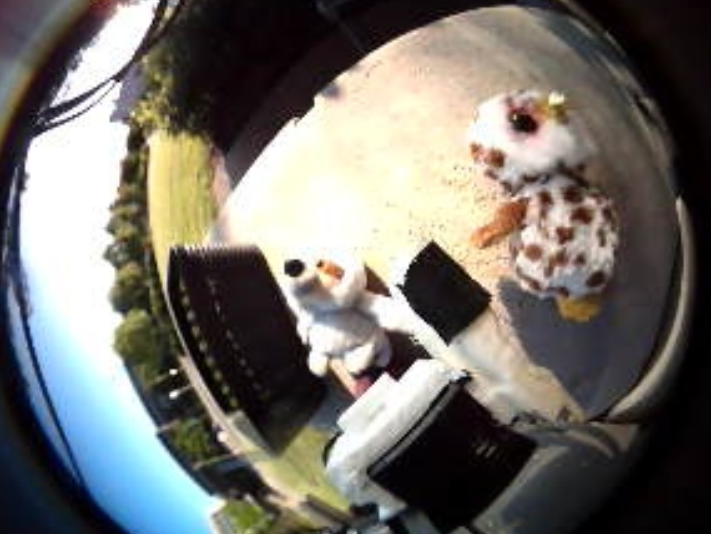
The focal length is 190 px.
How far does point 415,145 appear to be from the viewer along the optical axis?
16.1 cm

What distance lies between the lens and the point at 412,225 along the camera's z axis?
0.594 ft

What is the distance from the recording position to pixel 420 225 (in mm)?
177

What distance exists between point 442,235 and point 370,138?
0.422 ft

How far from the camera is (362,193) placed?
0.655ft

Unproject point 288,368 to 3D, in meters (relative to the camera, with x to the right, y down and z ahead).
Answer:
(-0.102, 0.156, 0.261)

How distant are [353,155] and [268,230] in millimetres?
185

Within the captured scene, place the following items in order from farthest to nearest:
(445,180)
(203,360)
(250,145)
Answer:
1. (250,145)
2. (203,360)
3. (445,180)

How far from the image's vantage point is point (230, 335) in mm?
208

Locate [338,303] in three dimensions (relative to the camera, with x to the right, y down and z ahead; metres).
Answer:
(-0.015, 0.031, 0.163)

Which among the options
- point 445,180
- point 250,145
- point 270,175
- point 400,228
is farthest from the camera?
point 250,145

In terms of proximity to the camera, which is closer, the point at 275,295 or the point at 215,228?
the point at 275,295

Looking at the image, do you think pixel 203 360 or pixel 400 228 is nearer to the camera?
pixel 400 228

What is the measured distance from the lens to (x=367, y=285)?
21.9 centimetres

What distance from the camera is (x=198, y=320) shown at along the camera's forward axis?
17.9 cm

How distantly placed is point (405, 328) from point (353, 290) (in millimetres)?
56

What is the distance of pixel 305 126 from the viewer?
21.7 cm

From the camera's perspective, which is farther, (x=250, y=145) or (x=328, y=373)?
(x=250, y=145)

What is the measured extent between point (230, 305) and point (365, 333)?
187 mm

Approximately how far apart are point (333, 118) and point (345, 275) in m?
0.195

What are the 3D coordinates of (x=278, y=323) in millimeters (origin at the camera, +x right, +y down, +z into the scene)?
(-122, 90, 280)

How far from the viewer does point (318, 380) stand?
0.963 feet

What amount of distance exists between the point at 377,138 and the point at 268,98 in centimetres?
126.0
